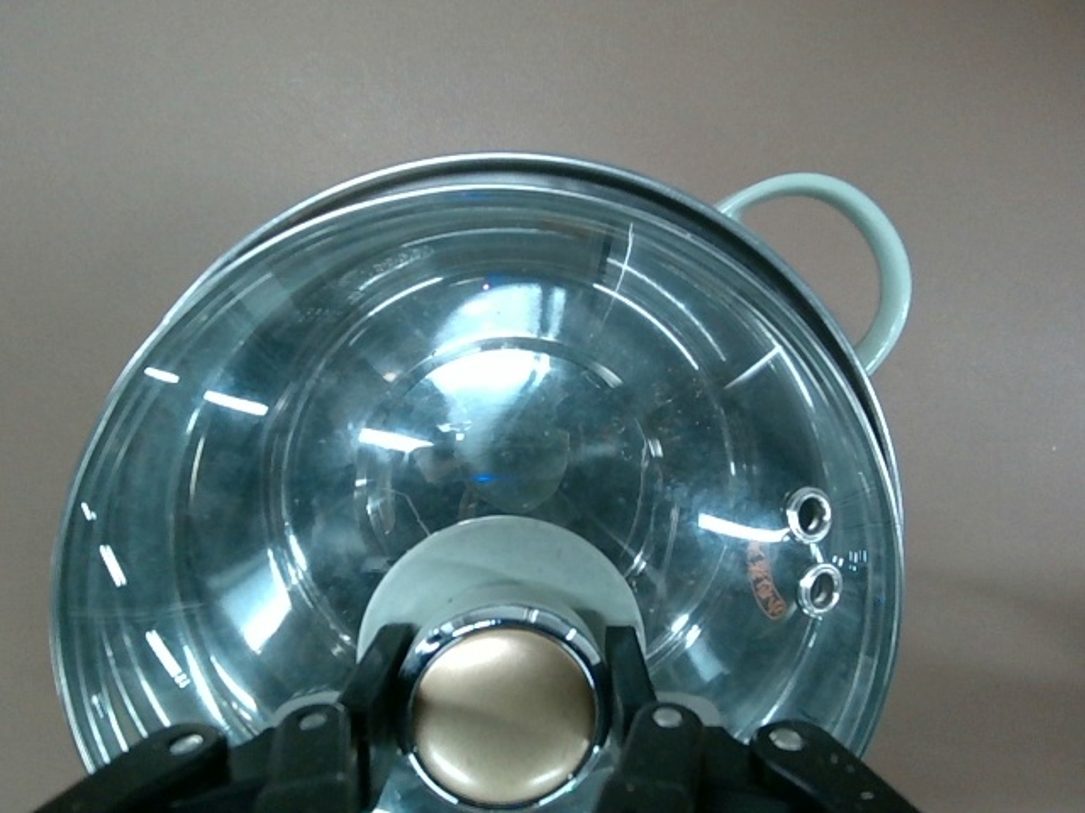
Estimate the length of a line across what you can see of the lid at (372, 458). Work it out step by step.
Physical size ≈ 21.6 cm
Endpoints: (81, 464), (888, 448)
Size in pixels = √((888 − 81)² + (464 − 448)²) = 807 px
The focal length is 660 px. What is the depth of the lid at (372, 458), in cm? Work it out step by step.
Depth = focal length × physical size / size in pixels = 660 × 21.6 / 807 = 17.7 cm
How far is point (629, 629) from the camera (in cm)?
15.6
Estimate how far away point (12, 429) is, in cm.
31.0
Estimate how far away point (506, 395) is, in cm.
19.7
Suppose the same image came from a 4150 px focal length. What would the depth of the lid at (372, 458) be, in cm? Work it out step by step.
Depth = focal length × physical size / size in pixels = 4150 × 21.6 / 807 = 111.1 cm
